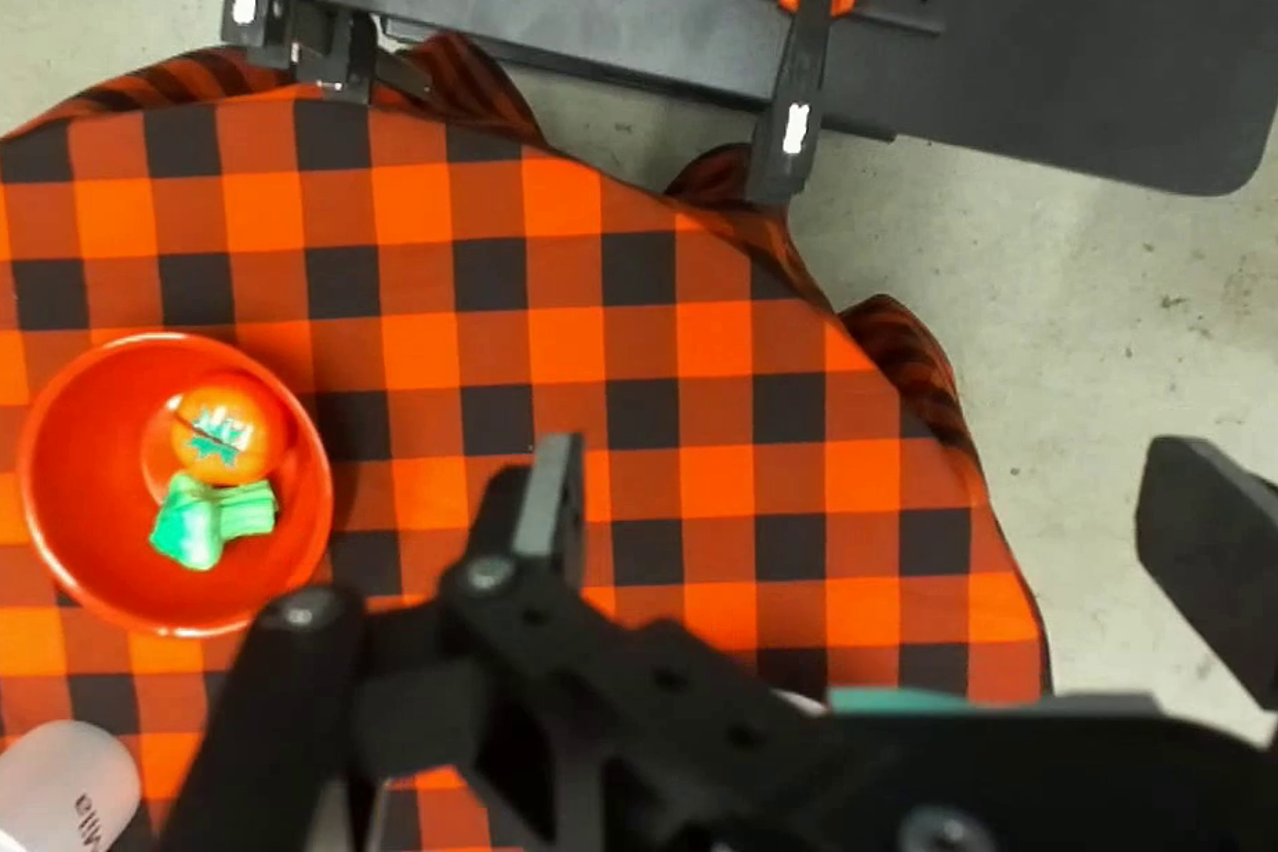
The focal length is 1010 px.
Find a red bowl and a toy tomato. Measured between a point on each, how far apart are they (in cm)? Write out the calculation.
Red bowl: pixel (93, 463), depth ≈ 54.9 cm
Toy tomato: pixel (228, 432), depth ≈ 54.2 cm
Difference across the image ≈ 7.8 cm
Depth difference = 54.9 − 54.2 = 0.7 cm
Distance = √(difference across the image² + depth difference²) = √(7.8² + 0.7²) = 7.8 cm
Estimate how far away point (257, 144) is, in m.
0.55
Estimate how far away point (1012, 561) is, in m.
0.57
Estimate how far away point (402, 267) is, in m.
0.56
